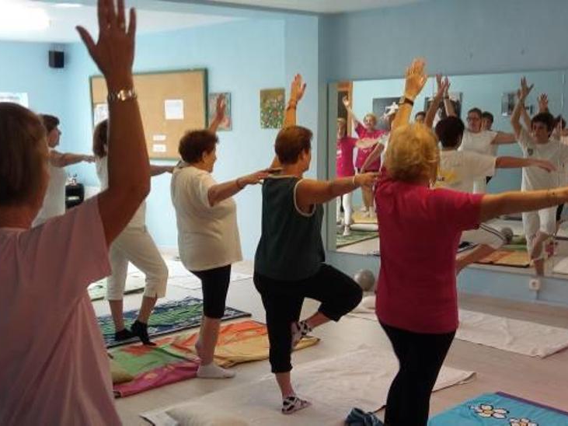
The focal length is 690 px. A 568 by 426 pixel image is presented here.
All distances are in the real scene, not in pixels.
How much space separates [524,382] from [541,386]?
99mm

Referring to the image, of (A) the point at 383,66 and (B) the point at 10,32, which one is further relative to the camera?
(B) the point at 10,32

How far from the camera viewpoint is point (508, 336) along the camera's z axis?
15.0 feet

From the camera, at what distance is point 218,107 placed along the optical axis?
3849mm

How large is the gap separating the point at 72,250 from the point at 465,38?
4807 mm

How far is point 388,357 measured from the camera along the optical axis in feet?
13.6

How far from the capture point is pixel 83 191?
910cm

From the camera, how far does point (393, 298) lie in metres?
2.49

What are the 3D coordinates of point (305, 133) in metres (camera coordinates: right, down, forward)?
(0.10, -0.36, 3.11)

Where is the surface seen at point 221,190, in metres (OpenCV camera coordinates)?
(-0.29, -0.11, 3.21)

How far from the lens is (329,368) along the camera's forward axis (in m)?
3.98

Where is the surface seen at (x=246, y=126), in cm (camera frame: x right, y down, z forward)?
(-40, -91, 723)

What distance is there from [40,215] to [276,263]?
2210mm

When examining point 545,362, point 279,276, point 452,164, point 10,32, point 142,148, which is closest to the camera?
point 142,148

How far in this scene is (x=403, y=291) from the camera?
8.04 ft

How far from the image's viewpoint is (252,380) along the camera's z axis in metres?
3.82

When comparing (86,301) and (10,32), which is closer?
(86,301)

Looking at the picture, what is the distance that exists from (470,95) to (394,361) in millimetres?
2404

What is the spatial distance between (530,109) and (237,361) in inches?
115

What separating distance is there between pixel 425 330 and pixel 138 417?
5.41ft

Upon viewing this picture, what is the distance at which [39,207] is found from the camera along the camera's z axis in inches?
51.6

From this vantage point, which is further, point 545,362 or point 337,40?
point 337,40

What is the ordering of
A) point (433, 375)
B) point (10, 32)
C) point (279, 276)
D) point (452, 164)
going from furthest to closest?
point (10, 32) → point (452, 164) → point (279, 276) → point (433, 375)
